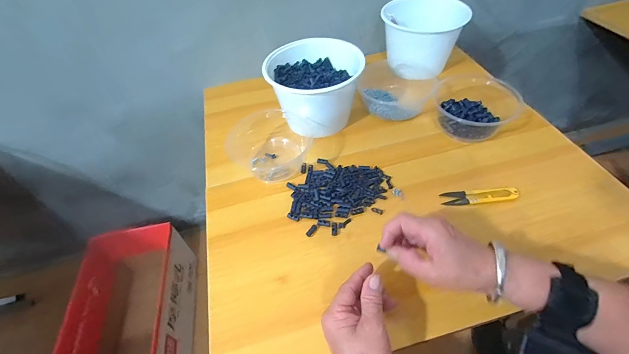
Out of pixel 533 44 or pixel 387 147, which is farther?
pixel 533 44

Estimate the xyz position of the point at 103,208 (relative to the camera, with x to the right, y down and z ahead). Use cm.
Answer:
(-57.8, 8.6, 83.7)

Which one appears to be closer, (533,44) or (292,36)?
(292,36)

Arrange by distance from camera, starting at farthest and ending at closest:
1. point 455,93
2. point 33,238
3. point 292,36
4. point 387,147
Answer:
point 33,238 > point 292,36 > point 455,93 > point 387,147

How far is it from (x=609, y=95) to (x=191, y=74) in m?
1.14

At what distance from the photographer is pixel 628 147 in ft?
2.87

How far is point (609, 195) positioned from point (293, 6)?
0.60 metres

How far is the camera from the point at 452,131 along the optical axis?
19.58 inches

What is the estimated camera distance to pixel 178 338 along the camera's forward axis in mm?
705

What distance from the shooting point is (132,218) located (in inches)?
34.51

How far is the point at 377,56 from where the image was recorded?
0.69m

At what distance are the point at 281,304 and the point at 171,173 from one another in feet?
1.85

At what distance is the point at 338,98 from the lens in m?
0.49

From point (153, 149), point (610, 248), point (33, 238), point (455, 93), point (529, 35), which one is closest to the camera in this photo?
point (610, 248)

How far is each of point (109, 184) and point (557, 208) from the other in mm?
939

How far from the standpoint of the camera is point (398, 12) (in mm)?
583

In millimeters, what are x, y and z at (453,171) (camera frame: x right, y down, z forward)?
(215, -9, 471)

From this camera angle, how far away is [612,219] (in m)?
0.39

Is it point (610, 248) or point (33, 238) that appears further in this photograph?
point (33, 238)

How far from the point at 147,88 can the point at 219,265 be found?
0.44 metres

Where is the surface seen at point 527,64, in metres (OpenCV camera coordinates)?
(0.643, -0.340, 0.924)

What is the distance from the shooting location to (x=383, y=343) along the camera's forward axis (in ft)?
0.88
